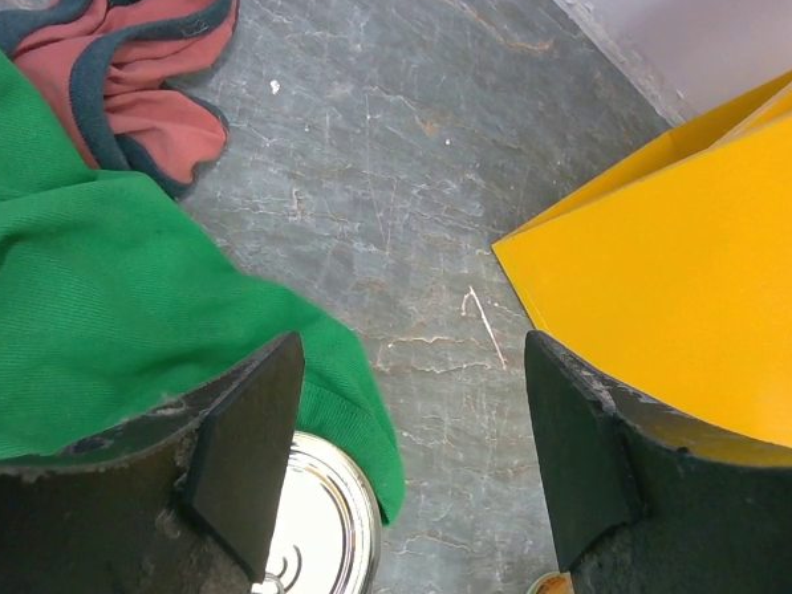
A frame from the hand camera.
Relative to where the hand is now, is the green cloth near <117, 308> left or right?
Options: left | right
left
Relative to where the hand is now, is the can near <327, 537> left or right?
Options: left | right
left
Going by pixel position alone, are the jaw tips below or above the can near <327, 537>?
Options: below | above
above
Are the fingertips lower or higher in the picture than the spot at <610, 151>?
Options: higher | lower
lower
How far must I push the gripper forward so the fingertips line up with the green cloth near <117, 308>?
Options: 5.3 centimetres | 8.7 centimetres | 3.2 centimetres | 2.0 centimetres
5.3 centimetres
